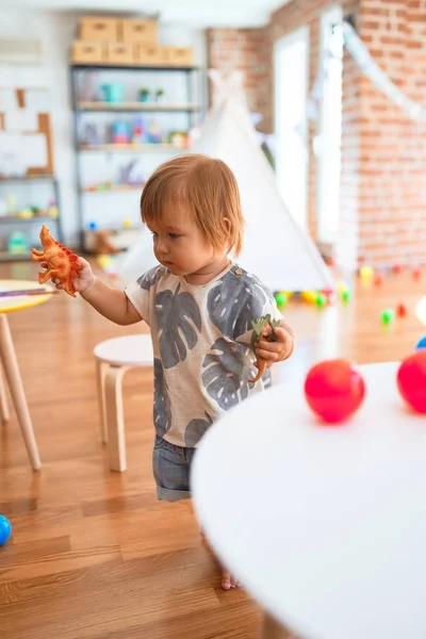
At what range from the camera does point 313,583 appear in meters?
0.37

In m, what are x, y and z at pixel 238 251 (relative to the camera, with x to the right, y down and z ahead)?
(0.04, -0.11, 1.02)

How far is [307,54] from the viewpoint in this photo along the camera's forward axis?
5.27m

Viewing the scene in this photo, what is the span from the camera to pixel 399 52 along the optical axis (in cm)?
429

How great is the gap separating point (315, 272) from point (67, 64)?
3.64 metres

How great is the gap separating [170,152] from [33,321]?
11.1ft

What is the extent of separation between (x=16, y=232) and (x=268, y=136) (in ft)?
8.31

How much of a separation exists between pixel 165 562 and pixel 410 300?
107 inches

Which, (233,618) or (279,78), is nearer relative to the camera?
(233,618)

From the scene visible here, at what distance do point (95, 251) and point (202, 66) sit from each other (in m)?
2.12

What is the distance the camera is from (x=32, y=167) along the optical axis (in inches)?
231

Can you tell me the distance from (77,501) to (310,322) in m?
1.89

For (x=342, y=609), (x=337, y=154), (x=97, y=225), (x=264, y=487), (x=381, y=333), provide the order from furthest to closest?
(x=97, y=225), (x=337, y=154), (x=381, y=333), (x=264, y=487), (x=342, y=609)

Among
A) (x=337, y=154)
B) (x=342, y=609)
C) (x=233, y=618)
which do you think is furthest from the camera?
(x=337, y=154)

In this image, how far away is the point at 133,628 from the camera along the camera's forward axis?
1020mm

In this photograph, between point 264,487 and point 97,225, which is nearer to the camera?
point 264,487

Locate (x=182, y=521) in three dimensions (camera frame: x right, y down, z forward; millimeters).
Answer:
(-65, 431, 1363)

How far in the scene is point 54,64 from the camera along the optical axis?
19.0ft

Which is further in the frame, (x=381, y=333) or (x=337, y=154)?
(x=337, y=154)

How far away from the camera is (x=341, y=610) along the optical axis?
352mm

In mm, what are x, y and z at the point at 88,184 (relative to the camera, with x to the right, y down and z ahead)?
(-1183, -1285, 6082)

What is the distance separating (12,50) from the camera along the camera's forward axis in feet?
18.5

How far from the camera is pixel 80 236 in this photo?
6.11 meters
